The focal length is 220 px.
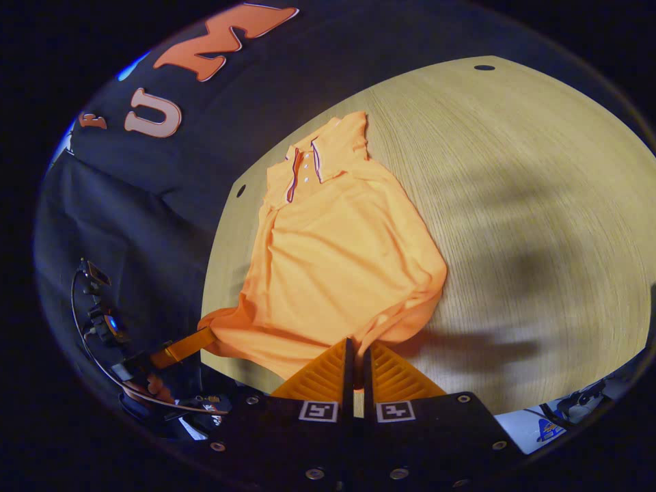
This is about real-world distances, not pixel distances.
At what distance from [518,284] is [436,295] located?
73 mm

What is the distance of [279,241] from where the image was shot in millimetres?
347

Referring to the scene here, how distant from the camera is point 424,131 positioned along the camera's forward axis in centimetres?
25.5

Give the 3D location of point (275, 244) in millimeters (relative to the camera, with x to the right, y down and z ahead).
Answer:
(-86, -3, 353)

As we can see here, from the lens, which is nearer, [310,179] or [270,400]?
[270,400]

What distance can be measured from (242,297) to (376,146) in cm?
35.5

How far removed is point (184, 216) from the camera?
2.913ft

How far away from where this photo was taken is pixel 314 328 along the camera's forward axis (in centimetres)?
23.4

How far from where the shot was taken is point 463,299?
0.151 m

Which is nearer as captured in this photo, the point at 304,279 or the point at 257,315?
the point at 304,279

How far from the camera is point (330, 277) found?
25.0 centimetres

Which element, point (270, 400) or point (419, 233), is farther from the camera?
point (419, 233)

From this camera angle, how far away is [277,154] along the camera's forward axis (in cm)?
60.8

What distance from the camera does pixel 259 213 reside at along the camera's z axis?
0.437 m

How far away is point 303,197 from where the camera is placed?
1.205 feet

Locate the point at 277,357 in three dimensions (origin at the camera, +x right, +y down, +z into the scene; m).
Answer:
(-0.062, 0.142, 0.216)

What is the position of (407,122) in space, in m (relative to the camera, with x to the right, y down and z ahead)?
(0.121, -0.230, 0.285)

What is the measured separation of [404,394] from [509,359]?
0.111m

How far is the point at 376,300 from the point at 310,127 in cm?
57.0

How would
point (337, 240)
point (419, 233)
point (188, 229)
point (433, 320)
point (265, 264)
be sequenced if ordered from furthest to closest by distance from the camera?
point (188, 229) → point (265, 264) → point (337, 240) → point (419, 233) → point (433, 320)

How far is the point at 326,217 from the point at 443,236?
0.164m

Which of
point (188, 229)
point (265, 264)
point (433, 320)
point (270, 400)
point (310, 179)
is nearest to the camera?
point (270, 400)

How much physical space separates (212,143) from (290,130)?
302 mm
